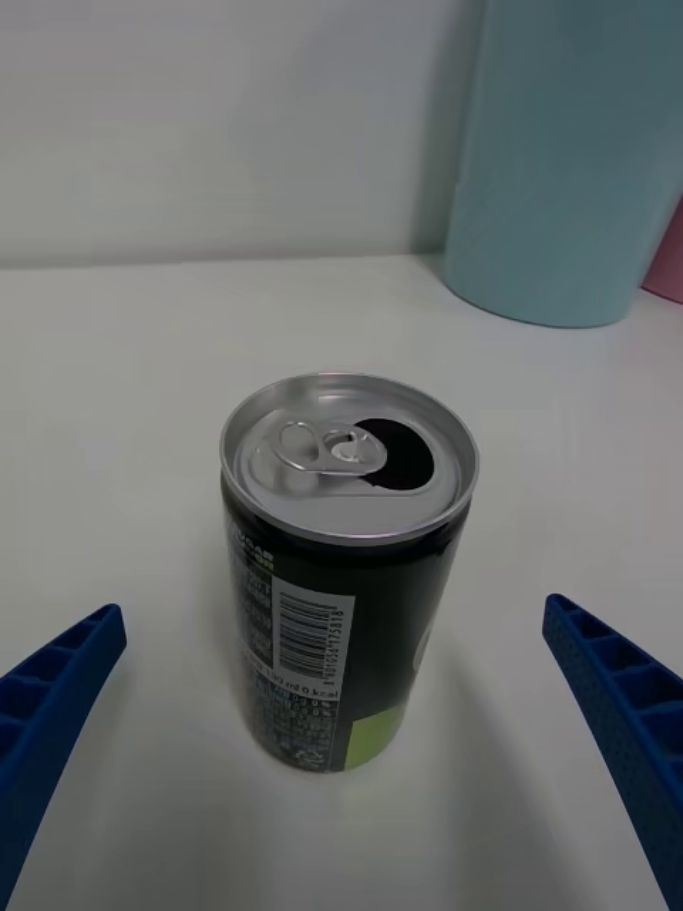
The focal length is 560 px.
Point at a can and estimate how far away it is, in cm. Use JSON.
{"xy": [346, 570], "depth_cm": 10.1}
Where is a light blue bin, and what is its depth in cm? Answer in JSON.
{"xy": [562, 158], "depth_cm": 32.9}
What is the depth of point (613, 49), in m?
0.290
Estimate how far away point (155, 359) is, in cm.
32.9
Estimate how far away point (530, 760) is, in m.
0.164
